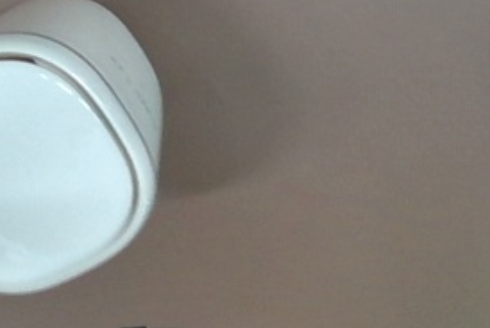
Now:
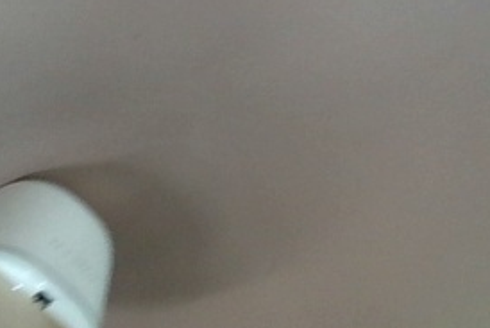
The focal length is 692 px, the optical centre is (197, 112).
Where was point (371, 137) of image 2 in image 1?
out of view
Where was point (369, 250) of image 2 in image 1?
[488, 163]
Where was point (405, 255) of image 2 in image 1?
out of view
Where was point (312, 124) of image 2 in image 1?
out of view
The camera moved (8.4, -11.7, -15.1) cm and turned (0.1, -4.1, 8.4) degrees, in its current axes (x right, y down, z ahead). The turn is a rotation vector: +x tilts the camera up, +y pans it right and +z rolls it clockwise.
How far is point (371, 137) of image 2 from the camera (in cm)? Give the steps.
Match in image 1: out of view, so can't triangulate
Depth ≈ 56.5 cm
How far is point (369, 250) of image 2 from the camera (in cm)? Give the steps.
Match in image 1: (488, 163)
Lens distortion: small
Without the rotation = (488, 163) rotated by (-0.1, 4.1, -8.4) degrees = (553, 118)
Shift in x = 553 − 369 = 184 px
Pixels from centre = 553 − 197 = 356 px
Depth = (focal length × move right − pixels from centre × move ahead) ÷ shift = (692 × 8.4 − 356 × (-15.1)) ÷ 184 = (5812.8 − (-5375.6)) ÷ 184 = 11188.4 ÷ 184 = 60.8 cm
